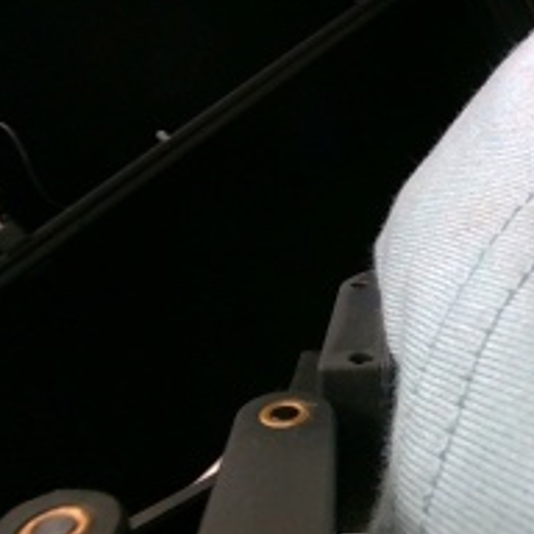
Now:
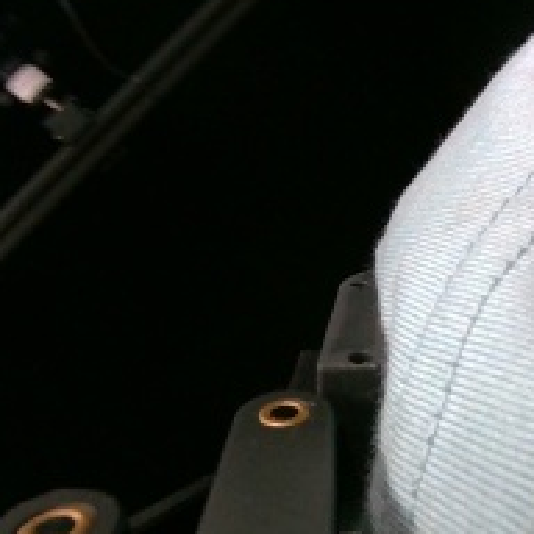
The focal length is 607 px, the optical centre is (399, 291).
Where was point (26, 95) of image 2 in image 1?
out of view
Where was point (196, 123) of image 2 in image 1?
[110, 245]
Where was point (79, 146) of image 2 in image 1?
[13, 256]
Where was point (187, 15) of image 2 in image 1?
[115, 168]
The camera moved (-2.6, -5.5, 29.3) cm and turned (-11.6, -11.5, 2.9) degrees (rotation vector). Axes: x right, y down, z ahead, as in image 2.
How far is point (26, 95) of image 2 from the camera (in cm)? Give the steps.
In image 1: out of view, so can't triangulate
Depth by eye ~ 74.0 cm
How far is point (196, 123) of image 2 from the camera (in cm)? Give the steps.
In image 1: (110, 245)
Lens distortion: small
With the camera's turn undone = (110, 245) rotated by (11.6, 11.5, -2.9) degrees = (237, 137)
Shift in x = 237 - 196 = 41 px
Pixels from centre = 237 - 399 = -162 px
Depth = (focal length * move right - pixels from centre * move ahead) / shift = (607 * (-2.6) - (-162) * 29.3) / 41 = (-1578.2 - (-4746.6)) / 41 = 3168.4 / 41 = 77.3 cm
